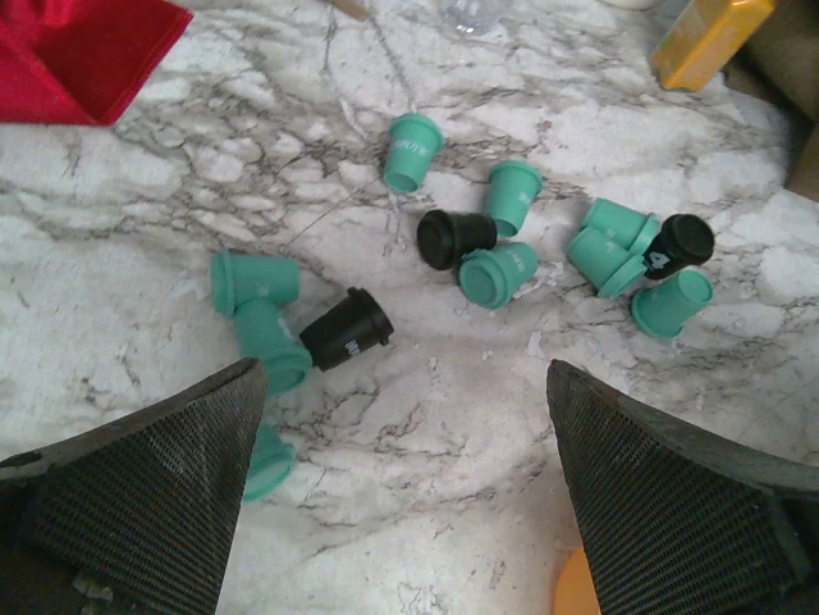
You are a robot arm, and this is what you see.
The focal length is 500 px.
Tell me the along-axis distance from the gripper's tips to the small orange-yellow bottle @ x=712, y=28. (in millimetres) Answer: 330 mm.
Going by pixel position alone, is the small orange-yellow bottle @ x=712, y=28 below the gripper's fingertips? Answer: No.
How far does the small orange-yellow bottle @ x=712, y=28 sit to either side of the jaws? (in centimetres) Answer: 24.1 cm right.
